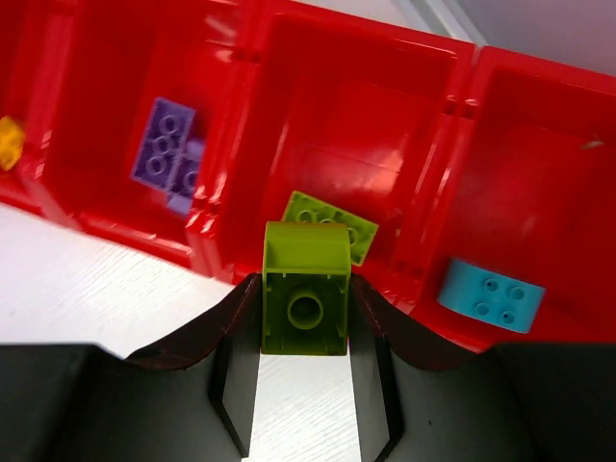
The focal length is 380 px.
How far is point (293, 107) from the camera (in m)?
0.283
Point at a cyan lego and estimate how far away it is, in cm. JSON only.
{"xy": [486, 294], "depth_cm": 23.5}
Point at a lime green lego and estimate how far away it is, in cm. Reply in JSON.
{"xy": [306, 279], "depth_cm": 13.8}
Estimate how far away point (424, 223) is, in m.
0.199
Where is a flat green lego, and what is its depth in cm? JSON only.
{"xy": [358, 231], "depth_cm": 25.8}
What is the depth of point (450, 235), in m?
0.271
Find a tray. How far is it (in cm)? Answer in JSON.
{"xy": [452, 86], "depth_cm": 19.3}
